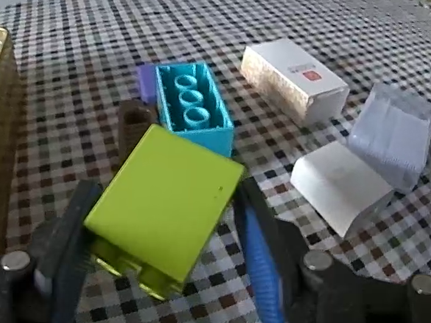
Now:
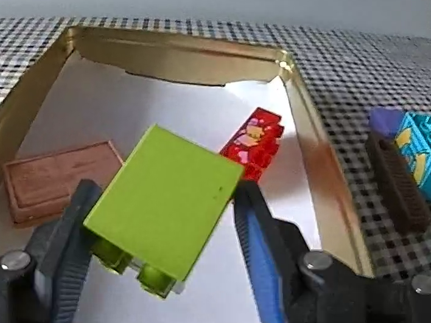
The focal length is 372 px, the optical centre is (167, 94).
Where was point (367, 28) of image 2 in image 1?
out of view
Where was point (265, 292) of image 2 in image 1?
on the gripper
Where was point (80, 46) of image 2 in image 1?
out of view
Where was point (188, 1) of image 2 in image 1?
out of view
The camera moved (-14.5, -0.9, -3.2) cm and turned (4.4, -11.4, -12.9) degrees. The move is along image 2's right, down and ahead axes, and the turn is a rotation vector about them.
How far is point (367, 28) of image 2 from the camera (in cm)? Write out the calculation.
Match in image 1: out of view, so can't triangulate
Estimated depth ≈ 50.4 cm
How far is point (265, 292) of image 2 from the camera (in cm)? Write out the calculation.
Match in image 1: it moves with the camera, so can't triangulate
Estimated depth ≈ 7.7 cm
